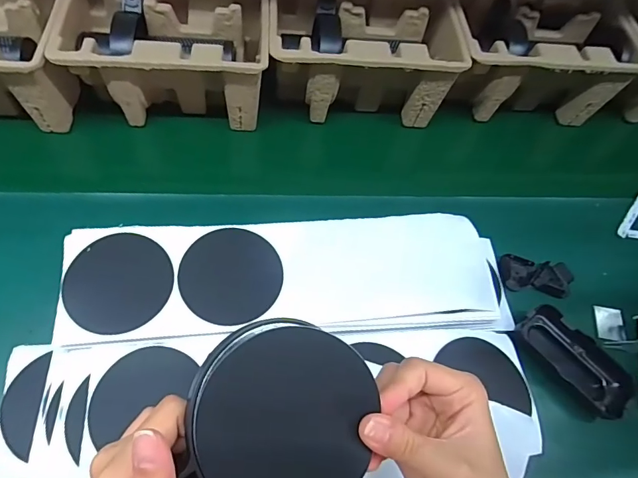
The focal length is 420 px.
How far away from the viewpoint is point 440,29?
21.44 inches

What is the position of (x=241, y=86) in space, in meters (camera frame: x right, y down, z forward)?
(-0.088, -0.170, 0.465)

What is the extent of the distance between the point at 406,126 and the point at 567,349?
32.5cm

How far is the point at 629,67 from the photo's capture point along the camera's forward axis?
1.709 ft

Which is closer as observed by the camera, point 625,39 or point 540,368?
point 540,368

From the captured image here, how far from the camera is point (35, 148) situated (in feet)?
1.75

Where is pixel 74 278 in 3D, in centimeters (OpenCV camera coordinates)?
(-22.1, 3.5, 36.4)

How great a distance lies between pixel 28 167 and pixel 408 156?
1.719 ft

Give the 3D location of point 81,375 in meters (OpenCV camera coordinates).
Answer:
(-0.199, 0.114, 0.337)

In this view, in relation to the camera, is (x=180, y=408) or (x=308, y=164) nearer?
(x=180, y=408)

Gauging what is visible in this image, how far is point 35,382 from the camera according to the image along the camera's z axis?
0.35 m

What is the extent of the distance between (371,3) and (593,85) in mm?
300

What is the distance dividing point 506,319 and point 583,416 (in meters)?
0.11

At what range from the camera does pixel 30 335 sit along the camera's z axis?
37.4cm

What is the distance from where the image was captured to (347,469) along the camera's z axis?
0.719 feet

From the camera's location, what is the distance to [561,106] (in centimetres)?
60.5

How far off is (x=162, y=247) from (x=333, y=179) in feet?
1.01

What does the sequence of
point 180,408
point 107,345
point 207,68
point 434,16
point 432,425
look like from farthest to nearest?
point 434,16, point 207,68, point 107,345, point 432,425, point 180,408

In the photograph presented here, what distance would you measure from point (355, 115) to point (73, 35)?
0.35 metres

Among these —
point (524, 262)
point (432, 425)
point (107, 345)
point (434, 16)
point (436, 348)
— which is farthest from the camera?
point (434, 16)

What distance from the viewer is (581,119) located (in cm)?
60.3

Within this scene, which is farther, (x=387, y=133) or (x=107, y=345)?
(x=387, y=133)

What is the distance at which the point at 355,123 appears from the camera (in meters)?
0.59
